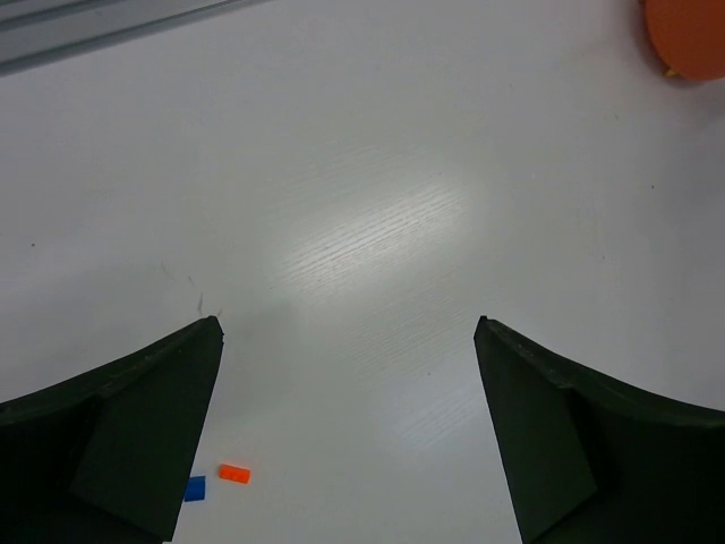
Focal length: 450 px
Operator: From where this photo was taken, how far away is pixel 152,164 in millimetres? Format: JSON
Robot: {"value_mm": 351}
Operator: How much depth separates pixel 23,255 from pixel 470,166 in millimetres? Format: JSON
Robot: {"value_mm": 106}
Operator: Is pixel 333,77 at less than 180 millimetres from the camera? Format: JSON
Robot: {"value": false}
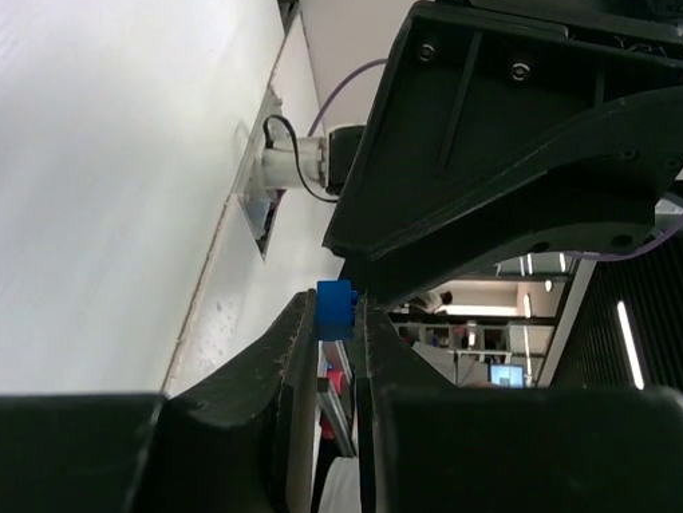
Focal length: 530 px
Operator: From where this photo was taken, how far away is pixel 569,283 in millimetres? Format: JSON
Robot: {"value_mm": 5340}
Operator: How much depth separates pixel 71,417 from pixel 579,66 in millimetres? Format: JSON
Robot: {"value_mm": 117}
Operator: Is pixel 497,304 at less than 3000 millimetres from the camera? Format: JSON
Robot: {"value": false}
